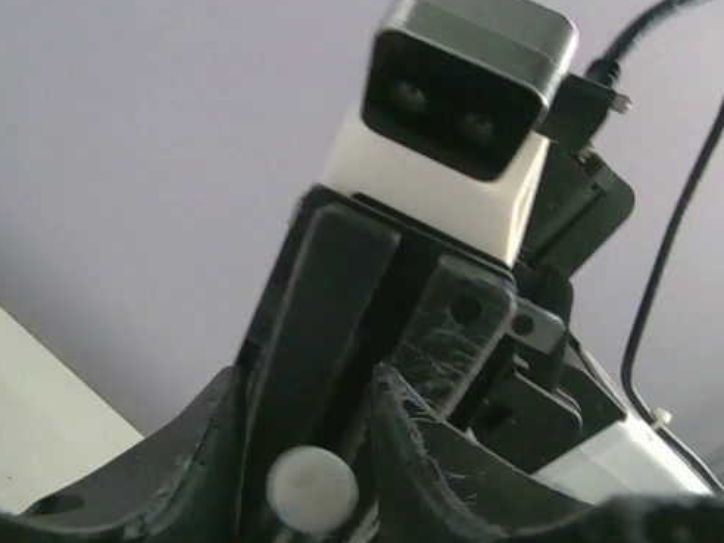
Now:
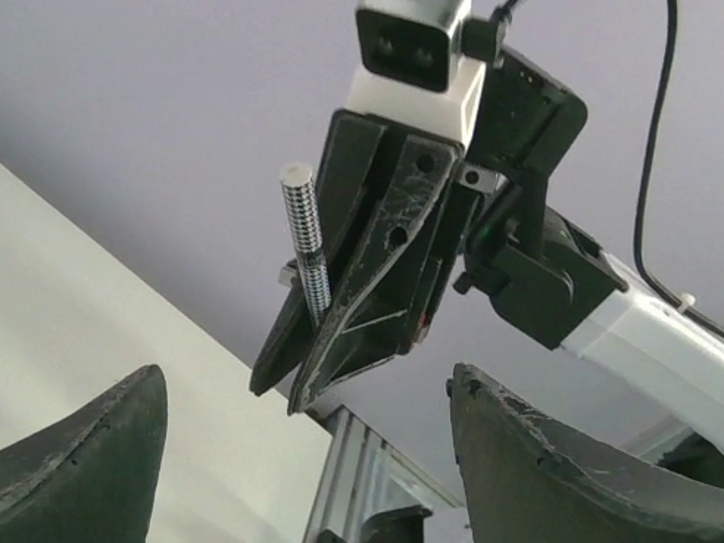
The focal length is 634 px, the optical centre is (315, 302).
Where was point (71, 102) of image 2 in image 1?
out of view
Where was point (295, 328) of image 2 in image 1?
moved
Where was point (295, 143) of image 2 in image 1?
[230, 224]
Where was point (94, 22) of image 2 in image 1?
[22, 74]
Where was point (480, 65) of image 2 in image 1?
moved
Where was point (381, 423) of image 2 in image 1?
hidden
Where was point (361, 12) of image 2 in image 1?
moved
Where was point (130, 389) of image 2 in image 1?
on the gripper
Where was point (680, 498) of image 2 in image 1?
on the gripper
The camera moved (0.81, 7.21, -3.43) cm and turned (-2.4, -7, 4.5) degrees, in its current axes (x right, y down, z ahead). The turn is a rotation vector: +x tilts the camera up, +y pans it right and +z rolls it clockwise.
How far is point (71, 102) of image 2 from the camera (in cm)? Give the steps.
In image 1: out of view, so can't triangulate
Depth by eye ≈ 74.0 cm
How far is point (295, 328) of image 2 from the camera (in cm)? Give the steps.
In image 1: it moved, so can't triangulate
Depth by eye ≈ 24.4 cm
